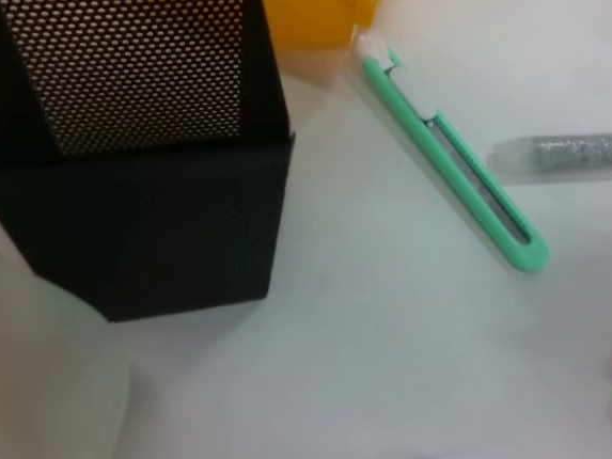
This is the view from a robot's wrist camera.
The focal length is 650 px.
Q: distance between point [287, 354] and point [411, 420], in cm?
5.0 centimetres
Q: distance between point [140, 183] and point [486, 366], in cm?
15.6 centimetres
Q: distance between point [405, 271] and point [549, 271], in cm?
6.0 centimetres
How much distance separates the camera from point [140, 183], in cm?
Maybe 15.4 centimetres.
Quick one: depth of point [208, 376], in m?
Depth: 0.237 metres.
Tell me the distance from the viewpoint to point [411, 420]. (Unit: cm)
Depth: 23.6 centimetres.
